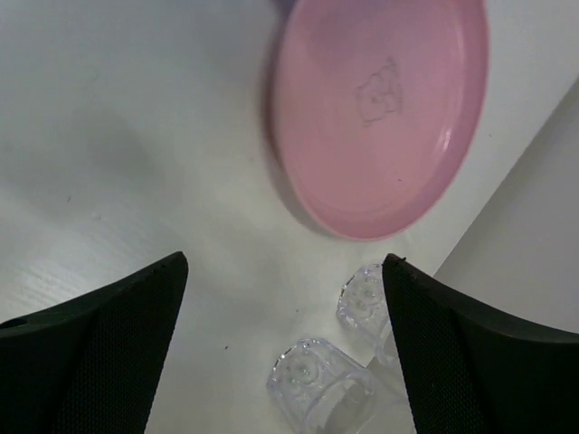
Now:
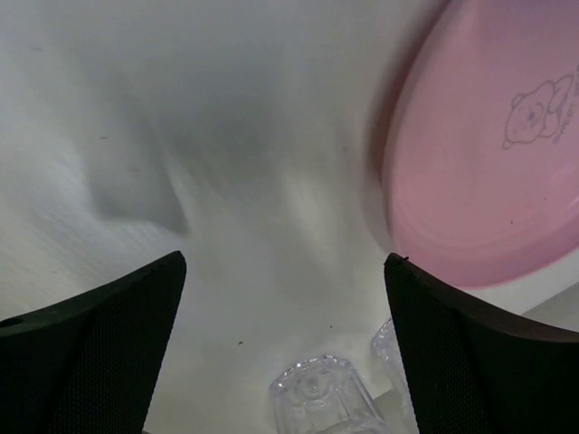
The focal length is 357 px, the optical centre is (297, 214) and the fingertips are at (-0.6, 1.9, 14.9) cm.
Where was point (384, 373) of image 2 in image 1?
[361, 340]
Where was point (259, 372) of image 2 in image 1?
[252, 374]
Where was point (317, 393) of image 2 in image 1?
[310, 376]
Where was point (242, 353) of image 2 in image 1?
[231, 358]
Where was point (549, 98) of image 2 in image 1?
[380, 84]
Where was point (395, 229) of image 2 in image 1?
[303, 200]
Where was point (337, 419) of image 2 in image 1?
[329, 383]
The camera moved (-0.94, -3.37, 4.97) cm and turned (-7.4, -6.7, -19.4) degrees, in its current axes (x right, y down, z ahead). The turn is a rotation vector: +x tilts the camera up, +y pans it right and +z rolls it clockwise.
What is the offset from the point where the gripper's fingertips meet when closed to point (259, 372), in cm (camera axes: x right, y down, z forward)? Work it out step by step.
In image 1: (252, 374)
Lens distortion: small
With the camera's turn undone = (252, 374) rotated by (7.4, 6.7, 19.4) degrees = (254, 305)
Shift in y = 305 - 372 = -67 px
Pixels from centre = 305 - 214 = 91 px
Depth = (focal length * move down - pixels from centre * move ahead) / shift = (357 * (-3.37) - 91 * 4.97) / (-67) = (-1203.09 - 452.27) / (-67) = -1655.36 / (-67) = 24.7 cm
Right of the camera = (x - centre x) * depth / focal length = (259 - 297) * 24.7 / 357 = -2.6 cm
Down from the camera = (y - centre y) * depth / focal length = (372 - 214) * 24.7 / 357 = 10.9 cm
Offset = (right, down, depth) - fingertips = (-2.6, 10.9, 24.7) - (-0.6, 1.9, 14.9) = (-2.0, 9.0, 9.8) cm
Would closing now pinch that exact spot? no
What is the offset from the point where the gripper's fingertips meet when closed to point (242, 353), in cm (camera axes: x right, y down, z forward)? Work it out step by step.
In image 1: (231, 358)
Lens distortion: small
With the camera's turn undone = (231, 358) rotated by (7.4, 6.7, 19.4) degrees = (241, 284)
Shift in y = 284 - 353 = -69 px
Pixels from centre = 284 - 214 = 70 px
Depth = (focal length * move down - pixels from centre * move ahead) / shift = (357 * (-3.37) - 70 * 4.97) / (-69) = (-1203.09 - 347.9) / (-69) = -1550.99 / (-69) = 22.5 cm
Right of the camera = (x - centre x) * depth / focal length = (242 - 297) * 22.5 / 357 = -3.5 cm
Down from the camera = (y - centre y) * depth / focal length = (353 - 214) * 22.5 / 357 = 8.8 cm
Offset = (right, down, depth) - fingertips = (-3.5, 8.8, 22.5) - (-0.6, 1.9, 14.9) = (-2.9, 6.9, 7.6) cm
Would closing now pinch that exact spot? no
